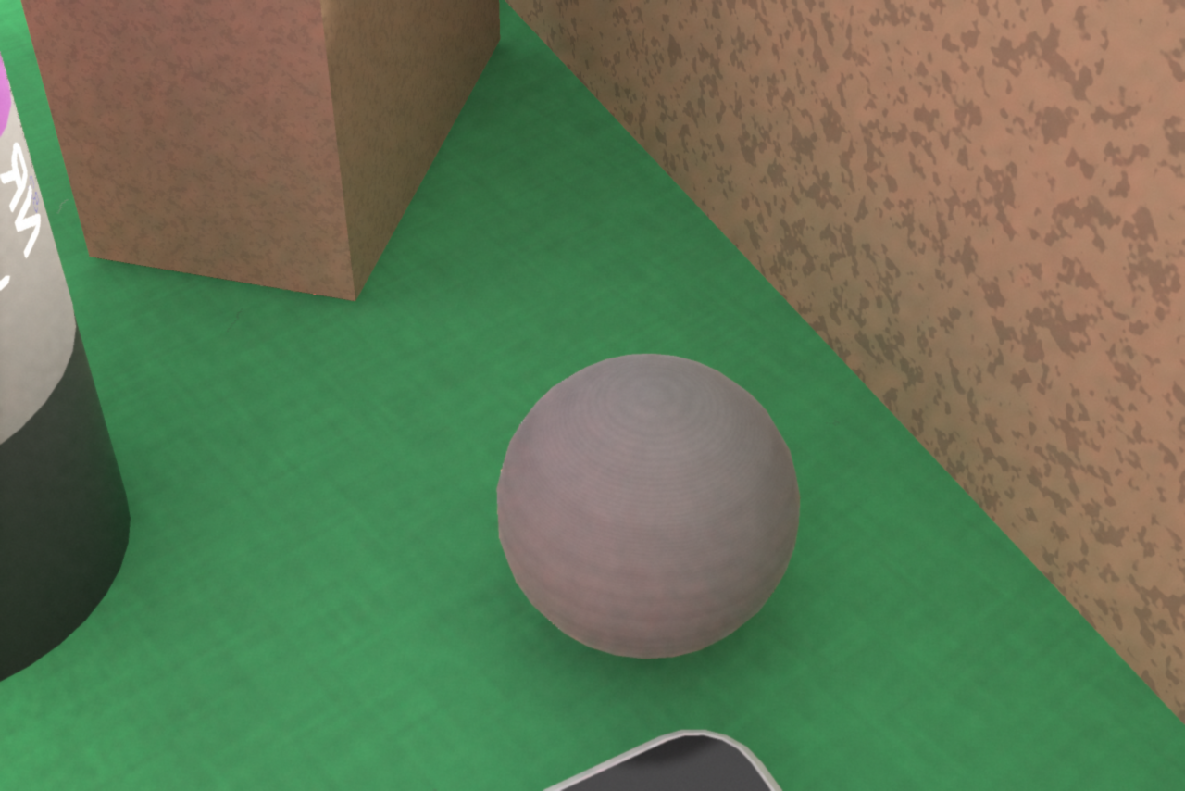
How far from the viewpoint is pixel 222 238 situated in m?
0.274

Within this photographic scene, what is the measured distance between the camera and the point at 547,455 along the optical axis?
198mm

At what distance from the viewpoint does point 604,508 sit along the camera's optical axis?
192 millimetres

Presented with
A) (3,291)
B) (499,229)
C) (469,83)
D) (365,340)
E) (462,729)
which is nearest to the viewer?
(3,291)

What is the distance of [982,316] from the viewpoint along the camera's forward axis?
0.742 feet

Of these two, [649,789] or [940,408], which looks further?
[940,408]

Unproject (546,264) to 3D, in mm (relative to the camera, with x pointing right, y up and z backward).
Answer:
(-9, 25, -287)

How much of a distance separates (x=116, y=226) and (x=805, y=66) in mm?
129

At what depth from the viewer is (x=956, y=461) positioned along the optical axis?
9.63 inches

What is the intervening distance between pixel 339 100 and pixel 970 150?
0.341 feet

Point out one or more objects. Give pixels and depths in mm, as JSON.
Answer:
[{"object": "ball", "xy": [648, 506], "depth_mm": 191}]

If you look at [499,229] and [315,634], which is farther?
[499,229]

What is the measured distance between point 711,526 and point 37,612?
3.83 inches

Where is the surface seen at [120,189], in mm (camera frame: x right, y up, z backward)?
(-86, 37, -271)

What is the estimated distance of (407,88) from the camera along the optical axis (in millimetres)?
285

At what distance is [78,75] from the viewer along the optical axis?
25.6 cm

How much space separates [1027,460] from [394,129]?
13.1 cm

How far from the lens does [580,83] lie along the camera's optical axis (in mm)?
334
